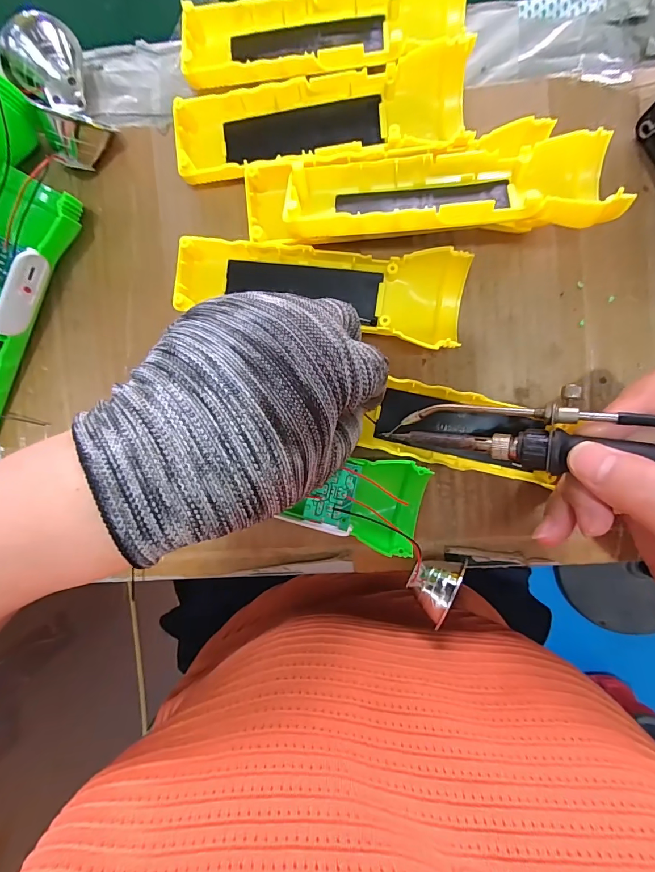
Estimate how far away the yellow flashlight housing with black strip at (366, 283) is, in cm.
22.4
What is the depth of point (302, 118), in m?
0.21
